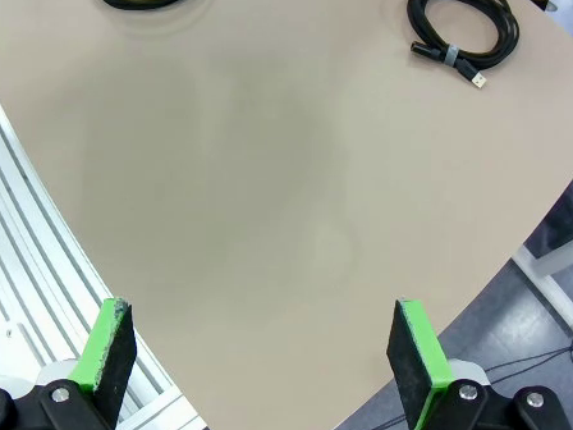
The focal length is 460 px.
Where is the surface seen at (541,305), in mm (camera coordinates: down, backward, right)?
(284, -1266, 791)

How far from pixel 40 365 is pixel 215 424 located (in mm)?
274

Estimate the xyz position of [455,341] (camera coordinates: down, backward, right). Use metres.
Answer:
(0.363, -1.243, 0.490)

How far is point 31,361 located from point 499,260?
20.84 inches

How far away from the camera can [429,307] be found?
0.384 meters

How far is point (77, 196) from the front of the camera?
413 mm

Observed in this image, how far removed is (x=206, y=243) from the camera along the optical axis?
0.401m

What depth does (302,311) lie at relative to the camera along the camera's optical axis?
1.258ft

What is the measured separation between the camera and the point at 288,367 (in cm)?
36.8

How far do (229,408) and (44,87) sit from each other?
388 mm

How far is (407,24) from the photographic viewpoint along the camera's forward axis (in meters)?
0.482

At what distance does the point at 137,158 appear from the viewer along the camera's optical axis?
426 millimetres

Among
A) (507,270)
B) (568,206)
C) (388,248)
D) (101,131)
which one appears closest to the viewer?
(388,248)

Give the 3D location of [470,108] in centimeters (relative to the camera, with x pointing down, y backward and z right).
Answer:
(-10.8, -44.7, 19.2)

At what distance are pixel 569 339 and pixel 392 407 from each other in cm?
61.2

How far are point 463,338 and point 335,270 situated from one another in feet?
3.347

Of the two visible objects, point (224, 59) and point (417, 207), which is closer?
point (417, 207)

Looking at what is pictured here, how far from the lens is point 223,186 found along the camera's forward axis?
41.8cm

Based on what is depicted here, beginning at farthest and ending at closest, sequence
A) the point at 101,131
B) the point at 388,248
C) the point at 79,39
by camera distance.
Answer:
the point at 79,39, the point at 101,131, the point at 388,248

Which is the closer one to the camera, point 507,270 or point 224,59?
point 224,59

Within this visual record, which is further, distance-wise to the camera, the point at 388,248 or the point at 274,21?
the point at 274,21

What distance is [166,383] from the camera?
19.71 inches

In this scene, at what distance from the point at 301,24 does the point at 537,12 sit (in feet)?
1.036
